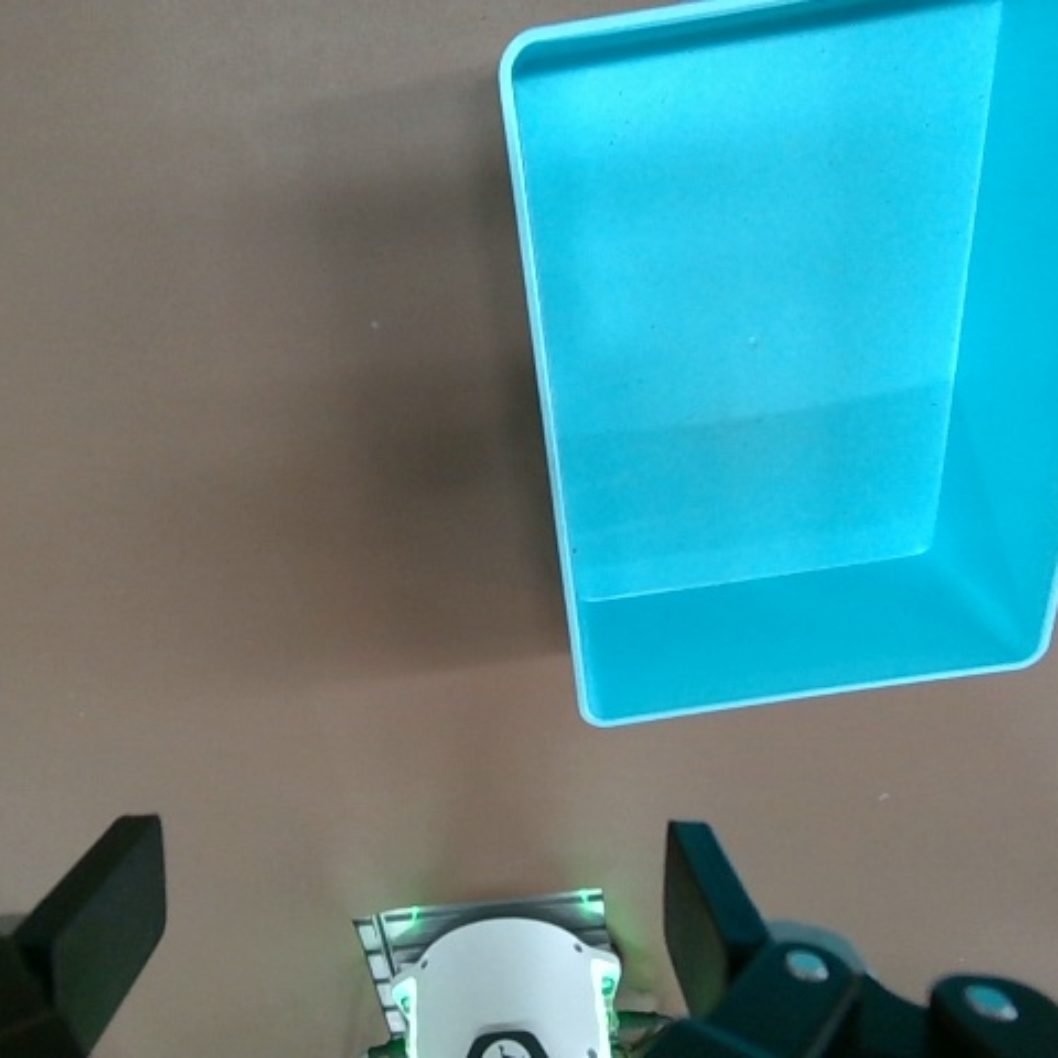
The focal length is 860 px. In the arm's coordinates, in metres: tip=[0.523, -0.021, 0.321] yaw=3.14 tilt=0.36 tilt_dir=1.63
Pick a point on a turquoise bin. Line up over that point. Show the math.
Turquoise bin: pixel (829, 232)
Going straight down, the gripper lands at: (437, 363)
Error right in the picture ≈ 0.197 m
Error up in the picture ≈ 0.064 m
Picture right, in the arm's axes = (cos(yaw), sin(yaw)) = (cos(3.14), sin(3.14)) = (-1.000, 0.002)
Picture up, in the arm's axes = (-sin(yaw), cos(yaw)) = (-0.002, -1.000)
Move = error right × picture right + error up × picture up = 0.197 × (-1.000, 0.002) + 0.064 × (-0.002, -1.000) = (-0.197, -0.064) m
New position = tip + move = (0.523, -0.021) + (-0.197, -0.064) = (0.326, -0.085) m
Length of the move = √((-0.197)² + (-0.064)²) = 0.207 m
Lined up before the move (within 0.02 m)? 0.207 ≥ 0.02, so no
